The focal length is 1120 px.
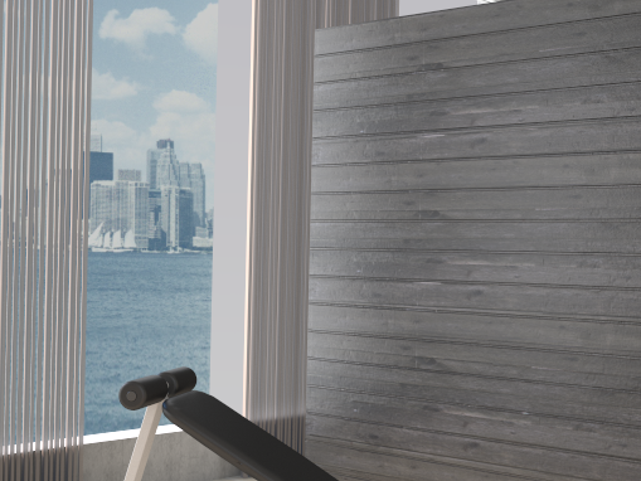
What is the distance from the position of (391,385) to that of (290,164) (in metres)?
1.44

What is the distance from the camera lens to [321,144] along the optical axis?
5122 mm

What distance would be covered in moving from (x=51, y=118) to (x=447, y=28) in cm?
169

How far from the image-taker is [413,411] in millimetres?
4713

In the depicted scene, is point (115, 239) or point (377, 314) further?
point (115, 239)

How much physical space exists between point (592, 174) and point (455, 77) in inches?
30.7

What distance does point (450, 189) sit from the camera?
4616 mm

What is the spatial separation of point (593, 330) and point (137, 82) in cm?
3104

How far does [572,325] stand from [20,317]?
2.21 meters

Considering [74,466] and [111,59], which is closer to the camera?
[74,466]

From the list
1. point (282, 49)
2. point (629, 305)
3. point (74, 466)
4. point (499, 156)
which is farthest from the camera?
point (282, 49)

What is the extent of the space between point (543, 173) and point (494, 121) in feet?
1.05

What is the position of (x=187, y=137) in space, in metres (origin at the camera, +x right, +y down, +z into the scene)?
(-4.04, -3.12, 34.44)

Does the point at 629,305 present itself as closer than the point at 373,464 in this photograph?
Yes

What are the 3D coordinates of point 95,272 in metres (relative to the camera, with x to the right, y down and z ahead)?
(-6.65, 0.96, 33.65)

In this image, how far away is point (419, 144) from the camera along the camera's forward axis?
15.5ft

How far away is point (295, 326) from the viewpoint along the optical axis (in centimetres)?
575

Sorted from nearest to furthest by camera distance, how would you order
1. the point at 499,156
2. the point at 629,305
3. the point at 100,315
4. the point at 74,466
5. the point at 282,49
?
the point at 629,305 → the point at 499,156 → the point at 74,466 → the point at 282,49 → the point at 100,315

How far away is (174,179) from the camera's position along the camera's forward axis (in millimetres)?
34325

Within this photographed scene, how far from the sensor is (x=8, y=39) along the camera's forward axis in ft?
15.0

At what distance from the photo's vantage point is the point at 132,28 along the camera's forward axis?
3400cm

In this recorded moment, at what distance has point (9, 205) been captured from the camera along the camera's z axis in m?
4.63

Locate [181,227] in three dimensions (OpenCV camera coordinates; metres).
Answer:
(-4.19, -0.40, 34.40)
